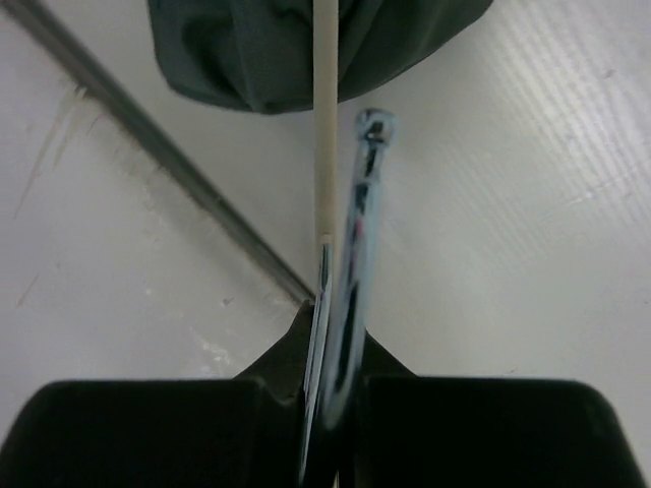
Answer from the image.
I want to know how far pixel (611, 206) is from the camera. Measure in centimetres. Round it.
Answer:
20
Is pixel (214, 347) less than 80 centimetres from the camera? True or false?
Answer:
True
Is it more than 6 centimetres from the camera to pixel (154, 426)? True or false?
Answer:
False
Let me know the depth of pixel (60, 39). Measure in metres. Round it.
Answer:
0.24
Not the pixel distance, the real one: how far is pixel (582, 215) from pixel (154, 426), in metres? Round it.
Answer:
0.22
